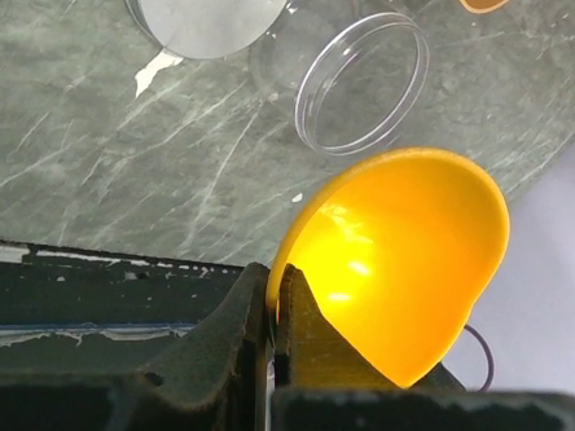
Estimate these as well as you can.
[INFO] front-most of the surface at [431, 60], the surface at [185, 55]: The surface at [185, 55]
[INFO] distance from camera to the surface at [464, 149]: 53.7 cm
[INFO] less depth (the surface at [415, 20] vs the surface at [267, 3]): The surface at [267, 3]
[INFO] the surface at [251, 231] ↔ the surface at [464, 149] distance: 24.1 cm
